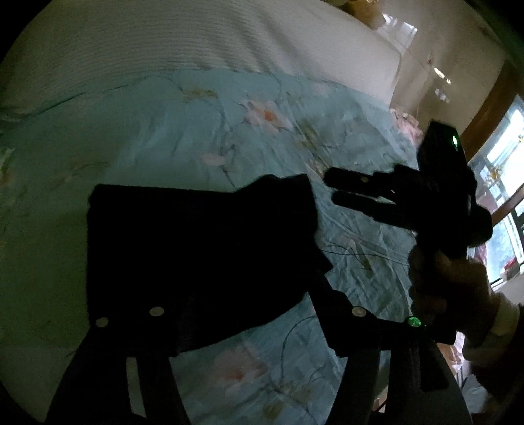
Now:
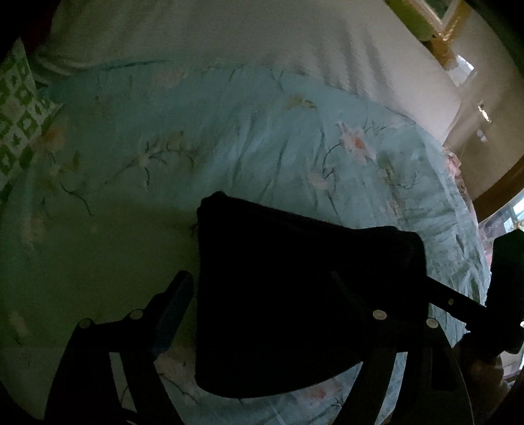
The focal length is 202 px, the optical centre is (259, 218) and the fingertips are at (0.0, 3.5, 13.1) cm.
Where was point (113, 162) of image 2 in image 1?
[45, 185]
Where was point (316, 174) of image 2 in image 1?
[211, 153]
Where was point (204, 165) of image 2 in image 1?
[109, 169]
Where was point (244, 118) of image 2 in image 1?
[144, 121]
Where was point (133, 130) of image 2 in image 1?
[57, 156]
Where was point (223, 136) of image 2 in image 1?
[124, 141]
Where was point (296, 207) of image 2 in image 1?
[187, 185]
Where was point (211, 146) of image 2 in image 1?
[115, 152]
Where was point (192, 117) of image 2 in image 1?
[100, 134]
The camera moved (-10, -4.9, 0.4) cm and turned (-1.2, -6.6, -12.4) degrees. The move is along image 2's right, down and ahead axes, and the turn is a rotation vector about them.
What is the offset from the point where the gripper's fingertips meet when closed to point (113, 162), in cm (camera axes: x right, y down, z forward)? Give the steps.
In image 1: (45, 185)
Lens distortion: too large to triangulate
Depth ≈ 19.8 cm
Right of the camera ≈ -18.4 cm
Down from the camera ≈ -7.1 cm
Offset = (right, down, depth) - fingertips = (-18.4, -7.1, 19.8) - (0.0, 3.5, 13.1) = (-18.4, -10.6, 6.7) cm
Would closing now pinch that exact spot? no
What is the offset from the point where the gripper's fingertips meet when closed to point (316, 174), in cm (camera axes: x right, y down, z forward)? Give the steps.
In image 1: (211, 153)
Lens distortion: too large to triangulate
Depth ≈ 29.3 cm
Right of the camera ≈ 8.7 cm
Down from the camera ≈ -6.7 cm
Offset = (right, down, depth) - fingertips = (8.7, -6.7, 29.3) - (0.0, 3.5, 13.1) = (8.7, -10.2, 16.2) cm
Would closing now pinch that exact spot? no
